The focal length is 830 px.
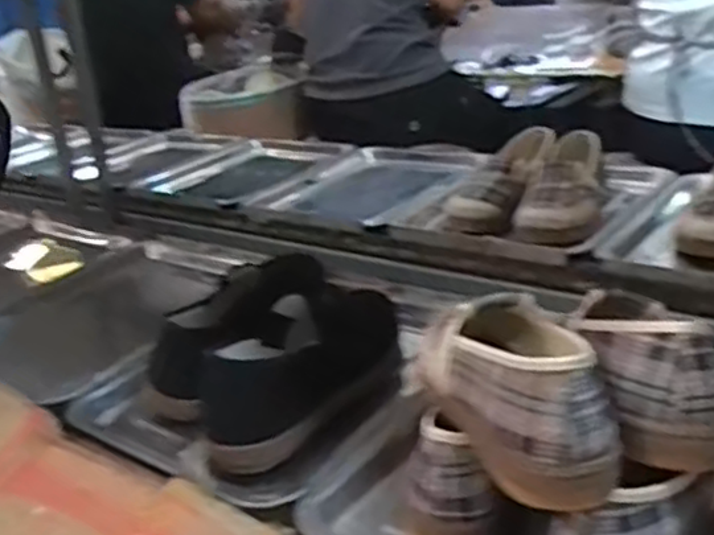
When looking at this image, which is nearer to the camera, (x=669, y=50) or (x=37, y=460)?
(x=37, y=460)

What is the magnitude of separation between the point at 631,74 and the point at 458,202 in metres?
0.838

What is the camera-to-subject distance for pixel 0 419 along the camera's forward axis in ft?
2.349

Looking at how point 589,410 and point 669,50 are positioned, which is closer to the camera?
point 589,410

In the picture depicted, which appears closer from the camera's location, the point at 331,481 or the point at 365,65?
the point at 331,481

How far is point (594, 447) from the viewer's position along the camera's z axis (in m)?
0.451

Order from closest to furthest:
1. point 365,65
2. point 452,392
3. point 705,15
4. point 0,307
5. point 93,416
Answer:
point 452,392
point 93,416
point 0,307
point 705,15
point 365,65

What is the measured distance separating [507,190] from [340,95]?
46.06 inches

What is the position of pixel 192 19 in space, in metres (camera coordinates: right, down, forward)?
(-0.554, -0.838, 2.741)

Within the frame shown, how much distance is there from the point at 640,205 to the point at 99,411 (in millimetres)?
770

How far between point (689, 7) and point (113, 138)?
1173 mm

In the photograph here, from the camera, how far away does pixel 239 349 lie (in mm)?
703

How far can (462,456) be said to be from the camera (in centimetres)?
54.2

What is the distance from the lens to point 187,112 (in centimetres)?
222.3

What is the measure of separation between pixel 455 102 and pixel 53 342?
4.693 ft

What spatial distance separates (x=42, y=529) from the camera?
59.3 centimetres

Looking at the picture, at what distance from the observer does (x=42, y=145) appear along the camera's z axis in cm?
197.7

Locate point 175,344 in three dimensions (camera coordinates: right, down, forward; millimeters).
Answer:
(-154, 65, 691)

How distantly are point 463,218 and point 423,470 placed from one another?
62.1cm

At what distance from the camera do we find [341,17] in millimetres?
2125

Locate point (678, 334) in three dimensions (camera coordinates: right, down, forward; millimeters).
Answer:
(181, 38, 495)

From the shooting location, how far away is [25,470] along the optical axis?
65.8cm

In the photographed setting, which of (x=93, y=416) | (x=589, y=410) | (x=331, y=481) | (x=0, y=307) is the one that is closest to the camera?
(x=589, y=410)
